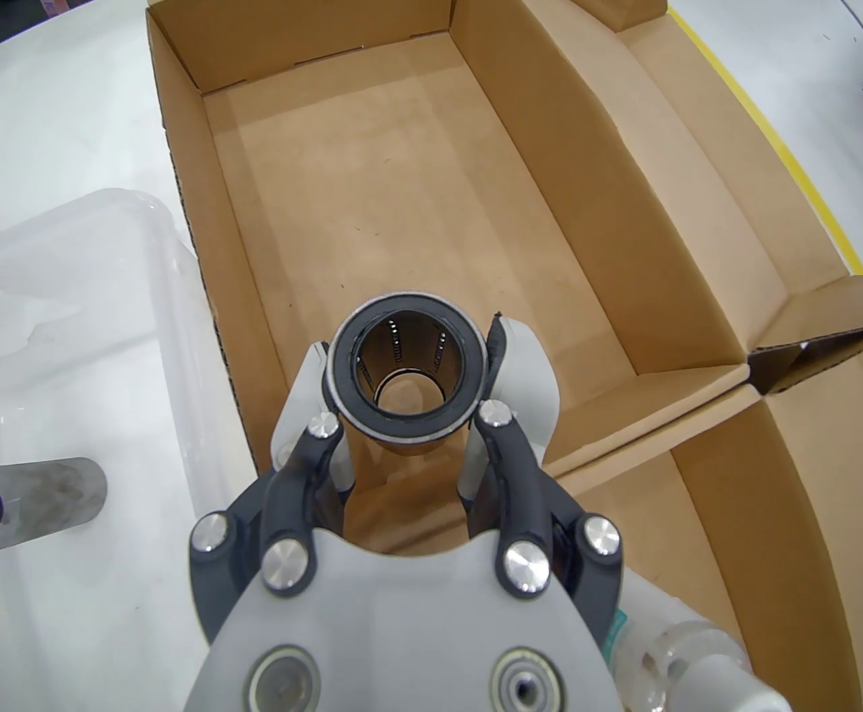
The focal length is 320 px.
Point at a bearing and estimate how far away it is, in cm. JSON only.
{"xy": [340, 380], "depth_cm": 10.5}
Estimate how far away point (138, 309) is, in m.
0.165
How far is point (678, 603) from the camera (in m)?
0.103
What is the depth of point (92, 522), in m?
0.172
